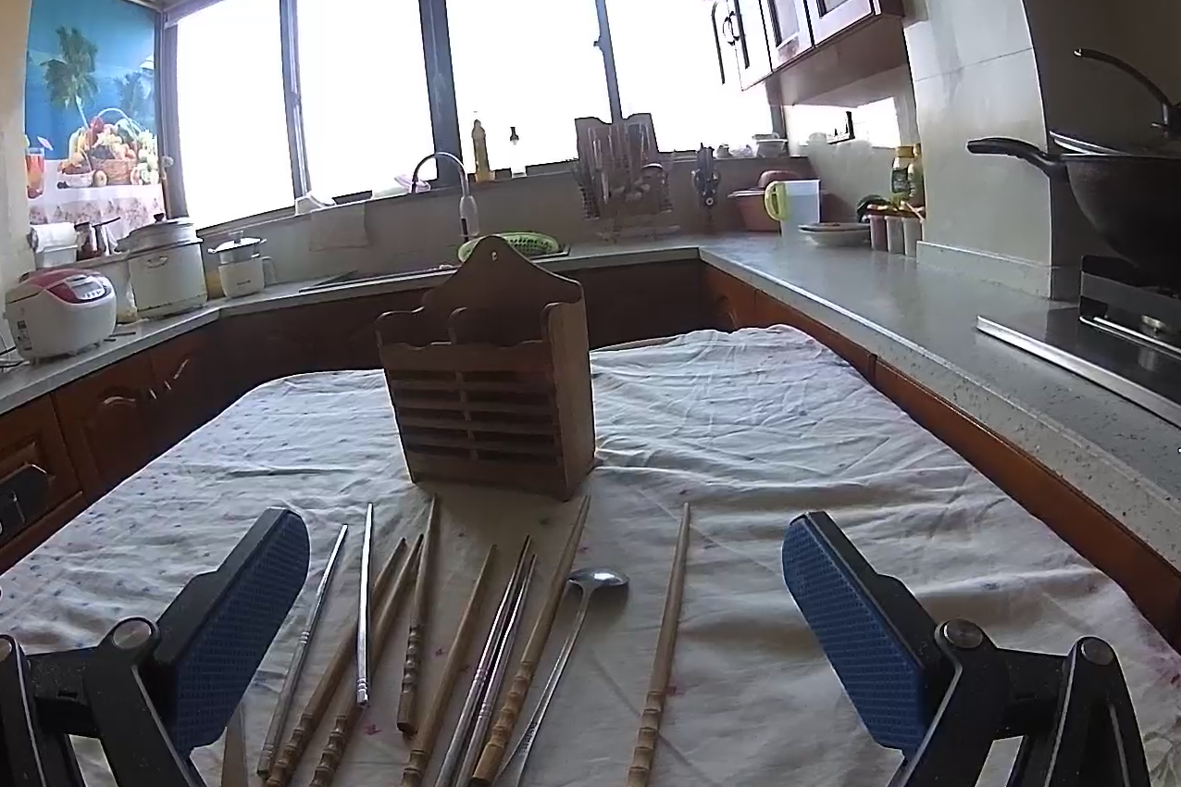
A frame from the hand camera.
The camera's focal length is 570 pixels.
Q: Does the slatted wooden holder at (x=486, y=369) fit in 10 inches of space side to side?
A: yes
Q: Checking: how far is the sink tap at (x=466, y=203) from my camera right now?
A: 80.0 inches
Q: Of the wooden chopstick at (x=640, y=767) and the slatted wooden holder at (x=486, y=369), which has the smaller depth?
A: the wooden chopstick
